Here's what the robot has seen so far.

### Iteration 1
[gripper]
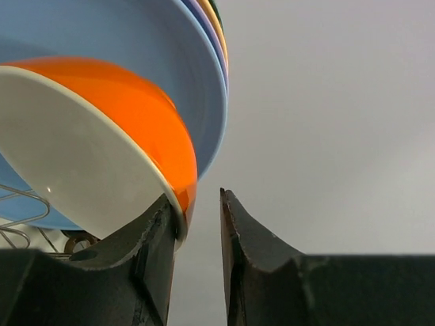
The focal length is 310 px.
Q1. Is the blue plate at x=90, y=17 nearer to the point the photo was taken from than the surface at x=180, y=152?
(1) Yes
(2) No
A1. 2

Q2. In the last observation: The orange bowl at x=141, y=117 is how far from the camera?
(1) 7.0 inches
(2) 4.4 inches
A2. 2


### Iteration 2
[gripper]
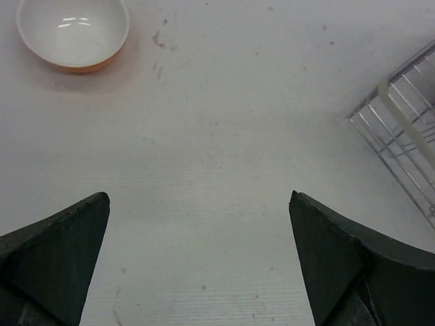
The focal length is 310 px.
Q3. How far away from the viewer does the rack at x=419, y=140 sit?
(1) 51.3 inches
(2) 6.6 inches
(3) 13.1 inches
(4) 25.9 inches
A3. 3

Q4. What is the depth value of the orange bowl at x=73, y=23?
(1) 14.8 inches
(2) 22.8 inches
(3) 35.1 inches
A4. 1

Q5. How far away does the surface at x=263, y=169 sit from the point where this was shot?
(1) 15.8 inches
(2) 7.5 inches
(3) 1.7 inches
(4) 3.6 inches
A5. 1

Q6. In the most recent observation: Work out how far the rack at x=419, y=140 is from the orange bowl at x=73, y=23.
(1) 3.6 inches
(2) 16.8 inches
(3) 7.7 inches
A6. 2

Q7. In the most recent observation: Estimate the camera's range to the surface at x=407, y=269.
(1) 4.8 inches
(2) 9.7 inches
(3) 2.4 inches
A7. 3

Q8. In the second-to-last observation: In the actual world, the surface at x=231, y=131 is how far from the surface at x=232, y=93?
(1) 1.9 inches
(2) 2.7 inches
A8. 2

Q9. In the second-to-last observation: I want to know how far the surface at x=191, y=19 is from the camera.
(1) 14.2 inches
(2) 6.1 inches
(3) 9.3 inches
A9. 2

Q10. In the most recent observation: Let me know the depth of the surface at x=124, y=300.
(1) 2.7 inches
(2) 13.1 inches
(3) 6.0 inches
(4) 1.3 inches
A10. 2

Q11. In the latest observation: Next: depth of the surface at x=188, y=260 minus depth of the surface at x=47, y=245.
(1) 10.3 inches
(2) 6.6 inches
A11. 1

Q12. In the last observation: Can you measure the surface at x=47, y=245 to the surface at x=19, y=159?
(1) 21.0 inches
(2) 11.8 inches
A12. 2

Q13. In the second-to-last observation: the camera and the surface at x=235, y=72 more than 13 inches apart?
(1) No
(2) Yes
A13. 2

